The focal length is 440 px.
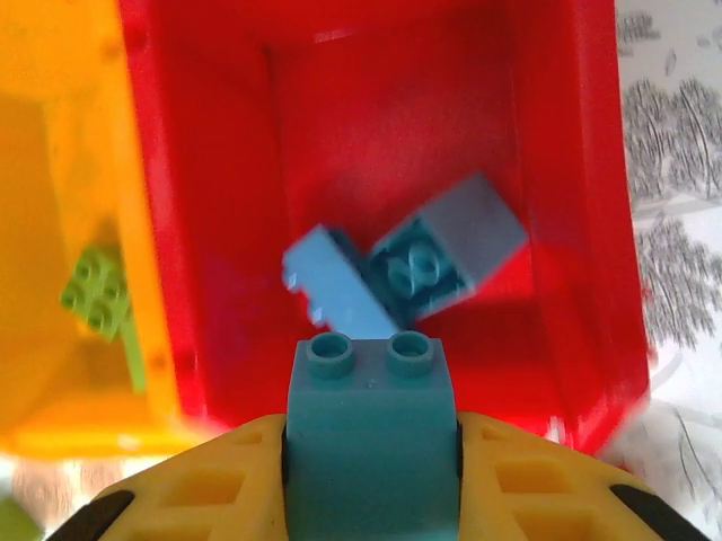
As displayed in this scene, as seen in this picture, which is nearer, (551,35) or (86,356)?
(551,35)

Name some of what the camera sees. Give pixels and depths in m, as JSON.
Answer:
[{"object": "red bin", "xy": [564, 225], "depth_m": 0.125}, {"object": "blue brick", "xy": [371, 389], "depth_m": 0.078}]

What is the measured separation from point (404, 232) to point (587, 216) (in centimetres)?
6.5

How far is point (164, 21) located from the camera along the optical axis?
0.122 m

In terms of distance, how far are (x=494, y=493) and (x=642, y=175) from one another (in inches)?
5.93

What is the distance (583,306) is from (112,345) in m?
0.210

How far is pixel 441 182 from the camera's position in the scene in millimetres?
178

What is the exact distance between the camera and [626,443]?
0.175 metres

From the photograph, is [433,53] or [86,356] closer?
[433,53]

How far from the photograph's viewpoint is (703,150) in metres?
0.160

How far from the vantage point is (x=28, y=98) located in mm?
197

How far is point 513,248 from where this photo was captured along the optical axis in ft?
0.512

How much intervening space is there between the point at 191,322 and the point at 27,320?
127mm

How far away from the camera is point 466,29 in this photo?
0.170 m

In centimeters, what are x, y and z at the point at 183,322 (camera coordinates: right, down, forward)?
(-5.0, 1.5, 12.2)

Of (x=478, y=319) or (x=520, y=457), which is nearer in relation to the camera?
(x=520, y=457)

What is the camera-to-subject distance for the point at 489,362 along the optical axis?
16.8cm

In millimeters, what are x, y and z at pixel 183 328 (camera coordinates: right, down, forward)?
(-50, 16, 122)
